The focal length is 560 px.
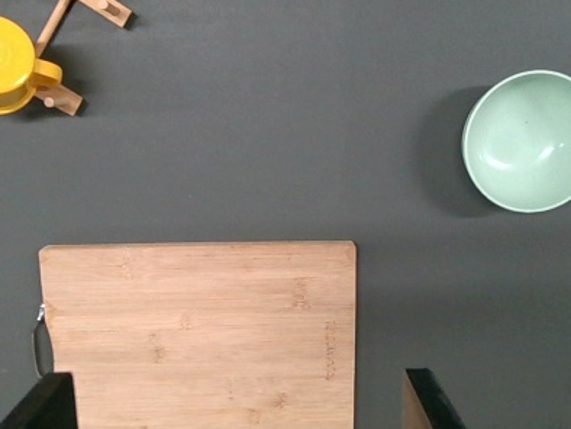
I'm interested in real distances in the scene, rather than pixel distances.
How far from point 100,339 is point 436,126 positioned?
422 mm

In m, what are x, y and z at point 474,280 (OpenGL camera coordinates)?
(0.205, -0.071, -0.615)

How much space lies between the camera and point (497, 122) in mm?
571

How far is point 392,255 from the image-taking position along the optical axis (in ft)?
1.992

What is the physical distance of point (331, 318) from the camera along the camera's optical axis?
0.606 m

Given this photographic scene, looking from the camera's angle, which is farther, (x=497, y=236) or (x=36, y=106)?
(x=497, y=236)

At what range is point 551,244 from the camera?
609 mm

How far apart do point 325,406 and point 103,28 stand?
0.465 m

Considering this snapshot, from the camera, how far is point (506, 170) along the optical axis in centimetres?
57.8

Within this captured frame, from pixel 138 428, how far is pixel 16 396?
0.142m

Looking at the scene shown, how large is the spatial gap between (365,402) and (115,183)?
36.7cm

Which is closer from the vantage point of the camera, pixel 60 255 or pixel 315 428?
pixel 60 255

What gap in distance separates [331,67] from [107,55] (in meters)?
0.226

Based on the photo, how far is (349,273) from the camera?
59.6 cm

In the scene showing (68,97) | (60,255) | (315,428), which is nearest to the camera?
(68,97)

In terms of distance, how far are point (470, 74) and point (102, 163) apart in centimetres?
39.0

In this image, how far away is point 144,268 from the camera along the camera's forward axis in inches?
23.26

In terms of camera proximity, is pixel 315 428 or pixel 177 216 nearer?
pixel 177 216

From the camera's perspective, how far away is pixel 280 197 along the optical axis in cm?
59.2

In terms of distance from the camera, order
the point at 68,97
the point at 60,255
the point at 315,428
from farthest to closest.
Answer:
the point at 315,428 → the point at 60,255 → the point at 68,97

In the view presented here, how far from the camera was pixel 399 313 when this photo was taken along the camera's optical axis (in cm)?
62.0

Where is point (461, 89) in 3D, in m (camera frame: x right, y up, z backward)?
(0.181, 0.129, -0.574)

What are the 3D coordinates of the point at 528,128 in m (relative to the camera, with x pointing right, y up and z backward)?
(0.248, 0.088, -0.572)
